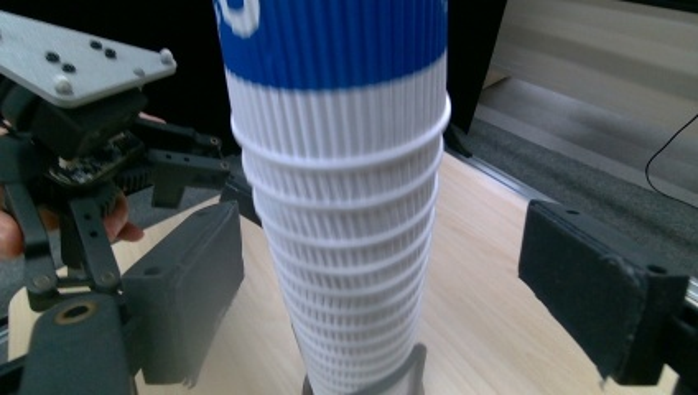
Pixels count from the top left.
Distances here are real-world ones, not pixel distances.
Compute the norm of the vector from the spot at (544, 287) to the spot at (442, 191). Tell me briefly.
My estimate is 43.3cm.

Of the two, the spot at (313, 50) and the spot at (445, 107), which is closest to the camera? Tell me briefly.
The spot at (313, 50), by the look of it.

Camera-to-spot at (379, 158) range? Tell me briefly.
I'd say 10.5cm.

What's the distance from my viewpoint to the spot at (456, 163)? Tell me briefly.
Its depth is about 55.2cm.

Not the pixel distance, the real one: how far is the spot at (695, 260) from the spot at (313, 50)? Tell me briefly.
My estimate is 156.8cm.

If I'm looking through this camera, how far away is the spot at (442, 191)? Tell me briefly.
It's roughly 51.0cm from the lens.

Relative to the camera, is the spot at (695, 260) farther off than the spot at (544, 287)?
yes

